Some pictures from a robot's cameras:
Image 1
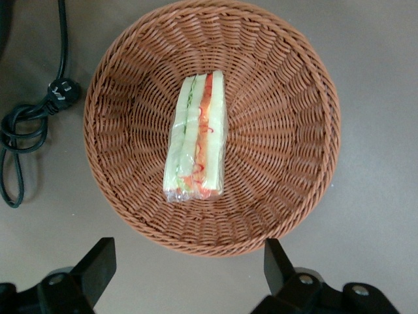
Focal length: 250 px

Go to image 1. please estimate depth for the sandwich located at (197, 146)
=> 23.6 centimeters
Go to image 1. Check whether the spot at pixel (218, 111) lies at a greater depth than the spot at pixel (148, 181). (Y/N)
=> N
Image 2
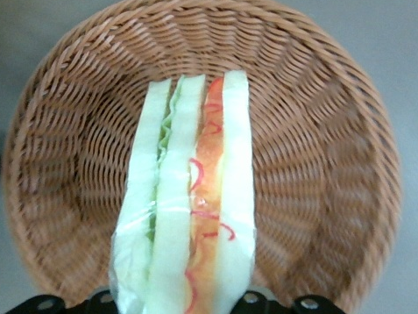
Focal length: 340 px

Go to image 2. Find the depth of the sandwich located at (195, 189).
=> 12.3 centimeters
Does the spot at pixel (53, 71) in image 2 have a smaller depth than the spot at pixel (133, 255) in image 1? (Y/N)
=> Y
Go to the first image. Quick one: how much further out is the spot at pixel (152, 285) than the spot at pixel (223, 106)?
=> 13.9 centimeters
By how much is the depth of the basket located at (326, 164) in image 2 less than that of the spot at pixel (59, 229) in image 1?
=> 12.4 centimeters
